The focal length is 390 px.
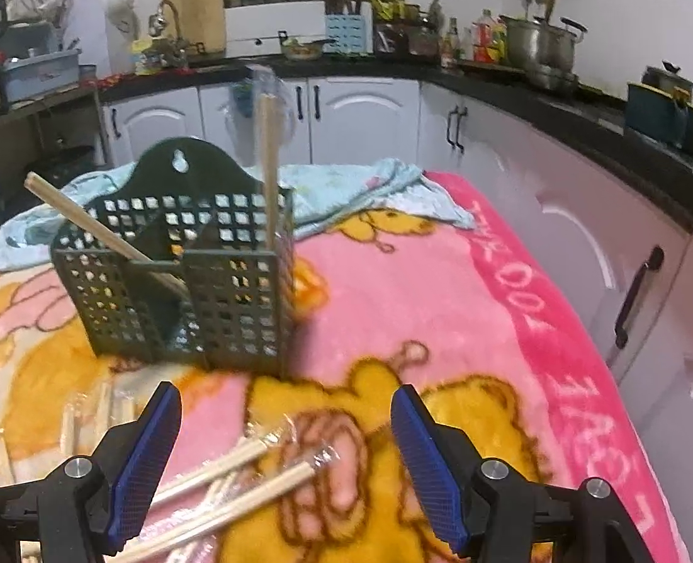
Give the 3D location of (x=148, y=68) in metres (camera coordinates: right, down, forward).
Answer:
(-0.936, -1.084, 1.528)

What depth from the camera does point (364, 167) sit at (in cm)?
68.4

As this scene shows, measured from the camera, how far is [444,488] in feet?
0.247

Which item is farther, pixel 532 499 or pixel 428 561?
pixel 428 561

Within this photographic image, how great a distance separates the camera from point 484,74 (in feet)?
2.907

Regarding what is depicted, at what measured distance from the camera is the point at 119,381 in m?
0.259

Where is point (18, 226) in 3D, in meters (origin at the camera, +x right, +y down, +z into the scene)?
(-0.527, -0.098, 0.458)

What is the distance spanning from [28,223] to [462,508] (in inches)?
26.87

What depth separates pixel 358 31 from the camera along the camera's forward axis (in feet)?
5.175

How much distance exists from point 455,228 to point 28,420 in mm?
507

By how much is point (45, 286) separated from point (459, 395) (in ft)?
1.508

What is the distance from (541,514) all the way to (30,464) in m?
0.298

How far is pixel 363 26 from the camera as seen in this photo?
1570mm

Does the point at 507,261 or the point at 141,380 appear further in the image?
the point at 507,261

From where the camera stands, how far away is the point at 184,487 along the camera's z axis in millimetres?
187

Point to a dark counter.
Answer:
(541, 89)

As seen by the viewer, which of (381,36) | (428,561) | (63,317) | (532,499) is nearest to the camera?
(532,499)

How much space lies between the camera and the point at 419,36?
1511 millimetres
